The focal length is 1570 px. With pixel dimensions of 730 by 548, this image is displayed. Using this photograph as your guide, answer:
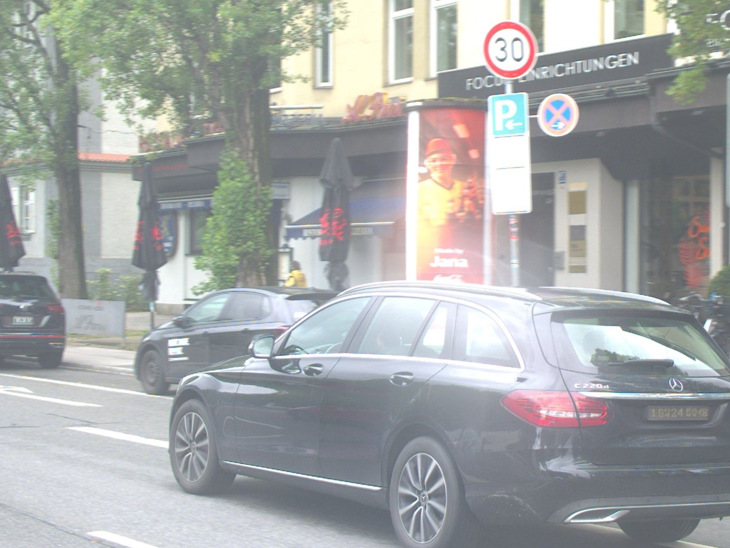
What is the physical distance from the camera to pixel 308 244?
1475 inches

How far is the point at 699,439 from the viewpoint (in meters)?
7.05

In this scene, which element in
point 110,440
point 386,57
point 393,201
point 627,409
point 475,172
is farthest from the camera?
point 386,57

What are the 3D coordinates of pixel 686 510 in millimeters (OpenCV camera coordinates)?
(1503, 1098, 7345)

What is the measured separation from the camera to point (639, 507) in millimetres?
7192

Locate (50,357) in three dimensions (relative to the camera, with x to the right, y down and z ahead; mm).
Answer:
(-5206, 1363, 25919)

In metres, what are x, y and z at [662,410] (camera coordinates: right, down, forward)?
(1.39, 0.63, 7.33)

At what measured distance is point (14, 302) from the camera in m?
25.8

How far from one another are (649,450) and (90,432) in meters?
8.93

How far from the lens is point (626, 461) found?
7.28m

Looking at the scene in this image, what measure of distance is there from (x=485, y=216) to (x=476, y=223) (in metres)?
0.21

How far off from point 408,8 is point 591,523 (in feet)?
99.0

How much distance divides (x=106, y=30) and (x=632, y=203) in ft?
34.7

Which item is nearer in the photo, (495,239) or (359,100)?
(495,239)

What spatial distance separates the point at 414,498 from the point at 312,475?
1113 mm

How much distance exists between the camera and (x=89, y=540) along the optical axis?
8.78 metres

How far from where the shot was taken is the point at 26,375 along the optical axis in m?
24.3

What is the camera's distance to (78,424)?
15942 mm

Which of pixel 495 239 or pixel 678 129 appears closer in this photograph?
pixel 495 239

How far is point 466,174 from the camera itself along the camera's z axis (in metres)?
24.1

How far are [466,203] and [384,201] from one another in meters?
10.8

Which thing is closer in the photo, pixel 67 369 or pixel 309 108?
pixel 67 369

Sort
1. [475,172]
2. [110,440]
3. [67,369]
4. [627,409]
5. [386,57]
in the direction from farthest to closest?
[386,57] → [67,369] → [475,172] → [110,440] → [627,409]
